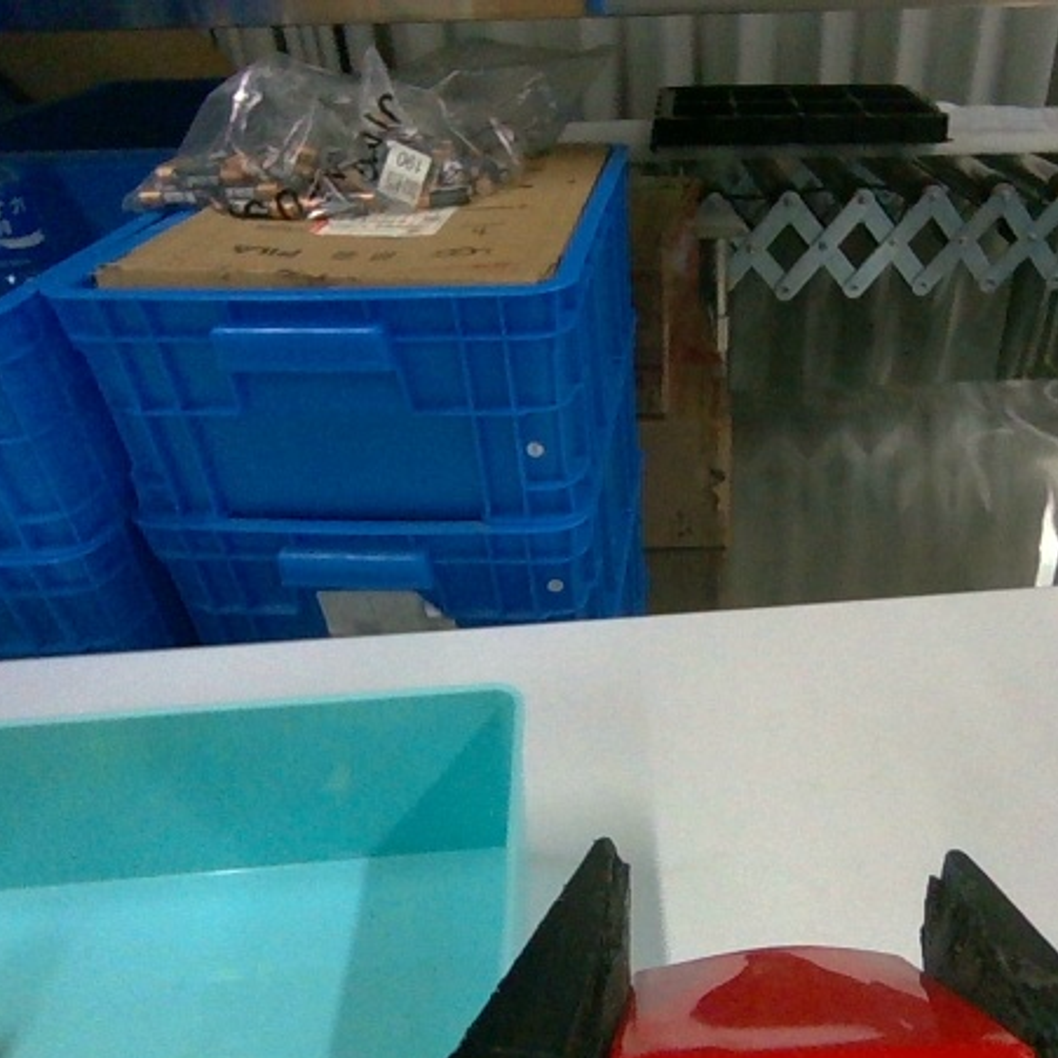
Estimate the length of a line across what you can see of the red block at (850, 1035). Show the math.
Physical size ≈ 2.9 cm
Endpoints: (622, 1035), (1012, 1035)
Size in the image = 1012 − 622 = 390 px
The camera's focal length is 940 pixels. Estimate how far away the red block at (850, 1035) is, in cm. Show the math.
Distance = focal length × physical size ÷ size in the image = 940 × 2.9 ÷ 390 = 7.0 cm
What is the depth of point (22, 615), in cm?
62.9
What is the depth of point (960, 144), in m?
1.507
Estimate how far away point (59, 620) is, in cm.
63.4
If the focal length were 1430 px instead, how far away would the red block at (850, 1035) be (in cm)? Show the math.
Distance = focal length × physical size ÷ size in the image = 1430 × 2.9 ÷ 390 = 10.6 cm
